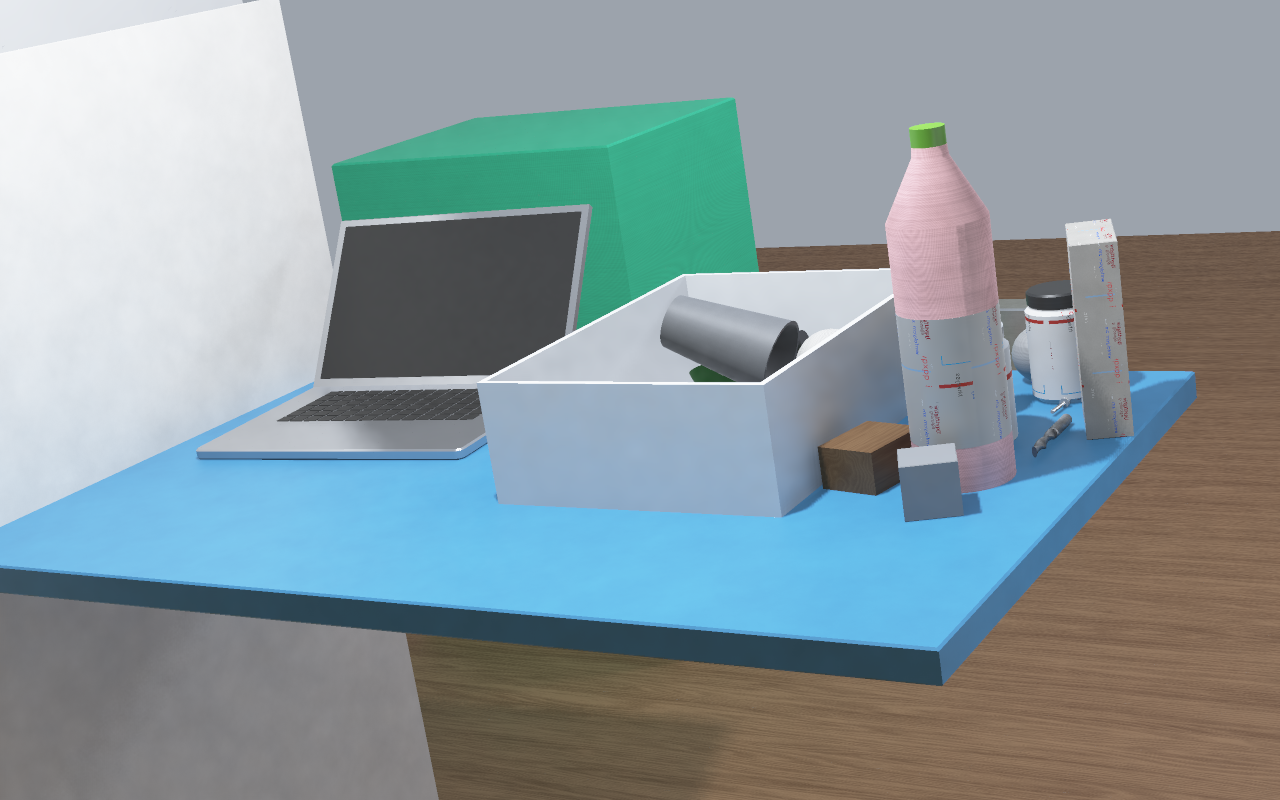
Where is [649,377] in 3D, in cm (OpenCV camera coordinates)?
(1.0, -2.4, 202.4)

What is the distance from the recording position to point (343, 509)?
1860 millimetres

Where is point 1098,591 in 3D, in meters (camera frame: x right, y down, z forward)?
(0.855, 0.357, 3.555)

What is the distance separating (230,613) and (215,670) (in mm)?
578

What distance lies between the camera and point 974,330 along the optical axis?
62.95 inches

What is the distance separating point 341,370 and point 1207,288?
3.818 metres

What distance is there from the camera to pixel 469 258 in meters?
2.263

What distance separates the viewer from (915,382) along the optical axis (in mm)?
1629

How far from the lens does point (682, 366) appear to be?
82.02 inches

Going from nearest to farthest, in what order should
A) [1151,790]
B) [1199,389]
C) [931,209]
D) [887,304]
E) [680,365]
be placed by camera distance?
[931,209] < [887,304] < [680,365] < [1151,790] < [1199,389]

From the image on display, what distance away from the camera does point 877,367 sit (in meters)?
1.814

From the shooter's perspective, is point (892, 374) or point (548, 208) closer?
point (892, 374)

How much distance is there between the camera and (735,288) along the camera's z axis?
2.060 metres

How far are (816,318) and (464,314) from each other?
17.79 inches

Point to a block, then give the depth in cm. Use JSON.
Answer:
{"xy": [864, 458], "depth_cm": 165.9}

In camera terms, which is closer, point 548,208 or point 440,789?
point 548,208

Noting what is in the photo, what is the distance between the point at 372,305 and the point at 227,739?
0.546 meters

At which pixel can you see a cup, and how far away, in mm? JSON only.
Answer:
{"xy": [729, 338], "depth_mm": 1730}

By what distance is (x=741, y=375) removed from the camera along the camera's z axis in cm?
173.4
